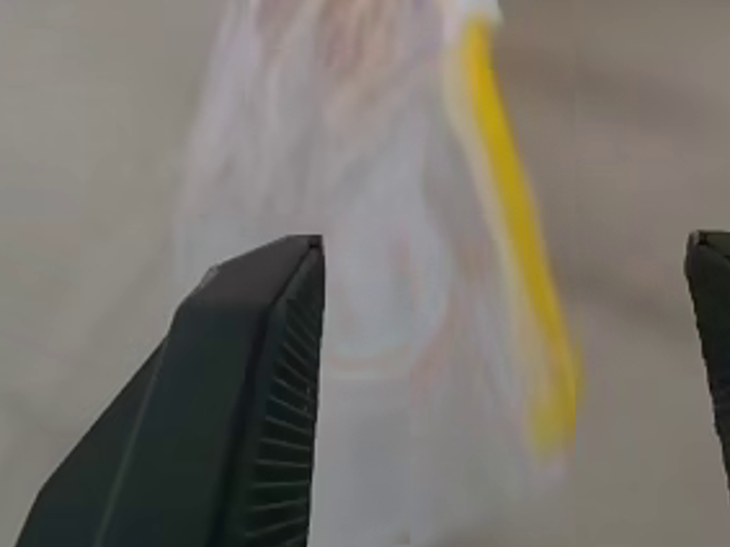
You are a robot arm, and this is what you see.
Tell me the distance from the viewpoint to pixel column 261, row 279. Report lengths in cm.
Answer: 8.3 cm.
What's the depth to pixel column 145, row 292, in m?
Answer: 0.293 m.
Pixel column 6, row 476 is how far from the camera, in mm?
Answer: 287 mm.
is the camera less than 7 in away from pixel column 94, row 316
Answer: No.
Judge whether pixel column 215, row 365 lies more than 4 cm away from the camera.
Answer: Yes.
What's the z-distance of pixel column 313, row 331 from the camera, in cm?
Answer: 9.2 cm.
